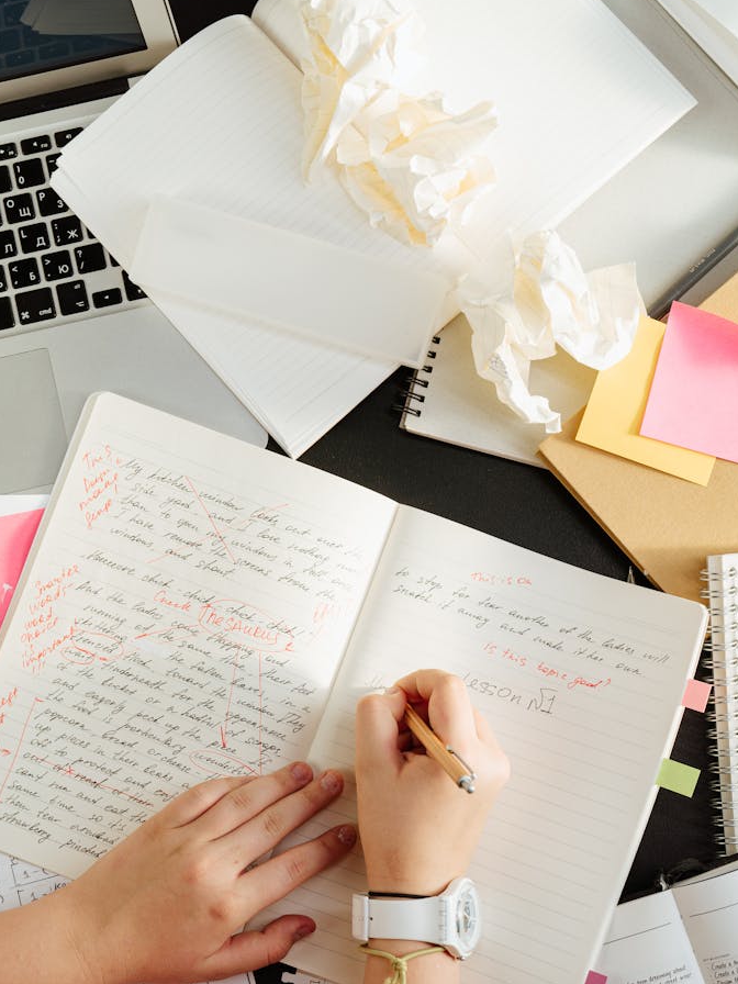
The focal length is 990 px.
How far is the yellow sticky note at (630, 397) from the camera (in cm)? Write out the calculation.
Edge pixels: (664, 323), (616, 457)
Physical size ≈ 11.1 cm
Size in the image = √((664 − 616)² + (457 − 323)²) = 142 px
Depth = focal length × physical size / size in the image = 990 × 11.1 / 142 = 77.4 cm
